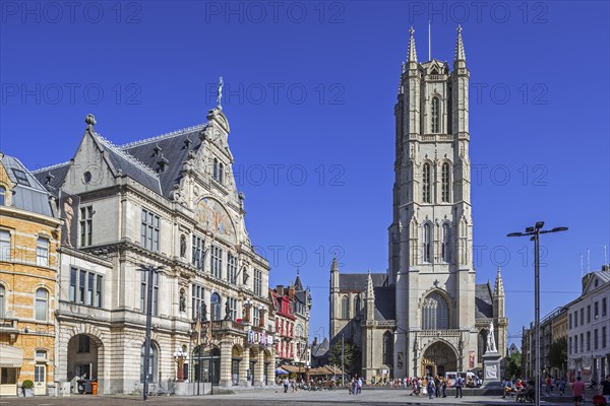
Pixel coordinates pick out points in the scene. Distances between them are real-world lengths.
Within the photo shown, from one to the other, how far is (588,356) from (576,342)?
6429 mm

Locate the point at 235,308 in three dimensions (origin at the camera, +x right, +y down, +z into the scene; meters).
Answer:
(-6.53, 9.86, 70.81)

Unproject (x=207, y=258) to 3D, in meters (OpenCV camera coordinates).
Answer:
(-8.31, 4.74, 64.69)

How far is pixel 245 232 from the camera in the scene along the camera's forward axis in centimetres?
7431

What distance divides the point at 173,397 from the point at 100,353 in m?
6.73

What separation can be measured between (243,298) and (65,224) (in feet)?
79.0

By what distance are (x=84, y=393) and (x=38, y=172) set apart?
842 inches

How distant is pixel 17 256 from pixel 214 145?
25871 mm

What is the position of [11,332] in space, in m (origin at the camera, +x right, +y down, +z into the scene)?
(-16.27, 7.19, 41.91)

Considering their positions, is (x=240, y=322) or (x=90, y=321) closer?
(x=90, y=321)

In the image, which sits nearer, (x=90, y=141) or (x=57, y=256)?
(x=57, y=256)

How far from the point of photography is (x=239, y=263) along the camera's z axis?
7212 centimetres

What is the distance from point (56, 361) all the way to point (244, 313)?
27879 mm

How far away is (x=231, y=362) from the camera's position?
6375 centimetres

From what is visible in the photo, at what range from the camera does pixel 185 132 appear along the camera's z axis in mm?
66688

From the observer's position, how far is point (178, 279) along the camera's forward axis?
5881 centimetres

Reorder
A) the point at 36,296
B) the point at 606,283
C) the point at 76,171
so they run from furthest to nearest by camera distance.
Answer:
the point at 606,283 → the point at 76,171 → the point at 36,296

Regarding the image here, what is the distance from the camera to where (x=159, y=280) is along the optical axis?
56625 mm

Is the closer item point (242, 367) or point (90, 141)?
point (90, 141)

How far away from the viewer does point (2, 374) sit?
42.2 m

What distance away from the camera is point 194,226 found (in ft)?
203

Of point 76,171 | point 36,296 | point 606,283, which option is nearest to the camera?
point 36,296

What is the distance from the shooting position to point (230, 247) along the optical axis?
69688 millimetres
